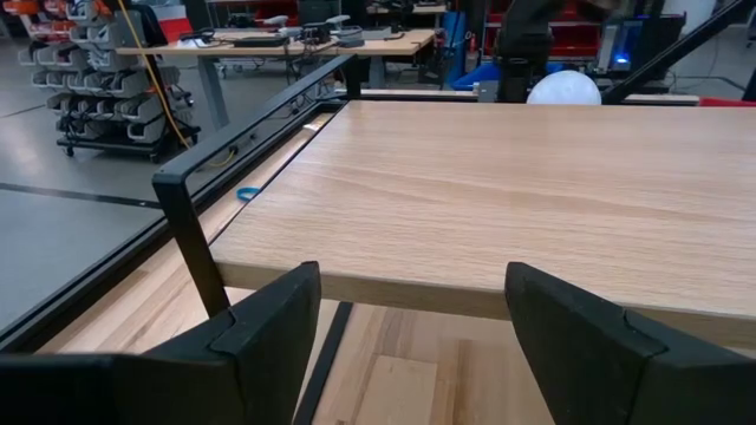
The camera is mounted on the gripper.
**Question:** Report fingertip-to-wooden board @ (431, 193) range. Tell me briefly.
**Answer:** Distance is 2.8 inches.

